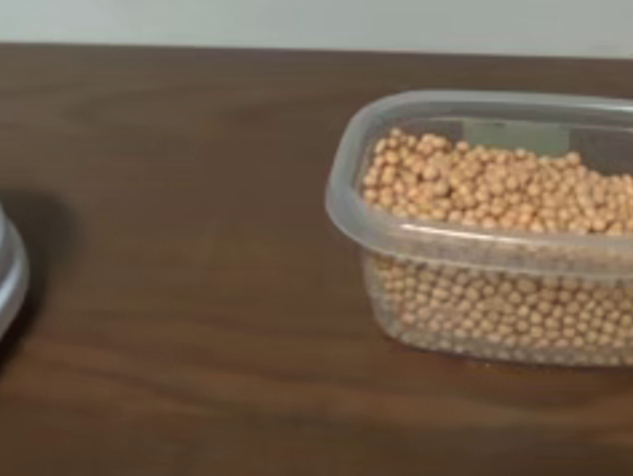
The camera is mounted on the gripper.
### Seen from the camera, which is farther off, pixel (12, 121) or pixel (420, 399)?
pixel (12, 121)

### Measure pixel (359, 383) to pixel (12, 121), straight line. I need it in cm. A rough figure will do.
around 32 centimetres

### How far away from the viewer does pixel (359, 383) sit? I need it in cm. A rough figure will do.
around 35 centimetres

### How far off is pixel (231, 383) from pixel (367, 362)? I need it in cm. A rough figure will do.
around 6 centimetres

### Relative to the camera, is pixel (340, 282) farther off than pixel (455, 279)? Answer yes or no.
yes

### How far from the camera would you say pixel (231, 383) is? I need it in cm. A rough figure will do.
around 36 centimetres

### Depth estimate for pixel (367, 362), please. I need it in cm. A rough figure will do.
around 36 centimetres

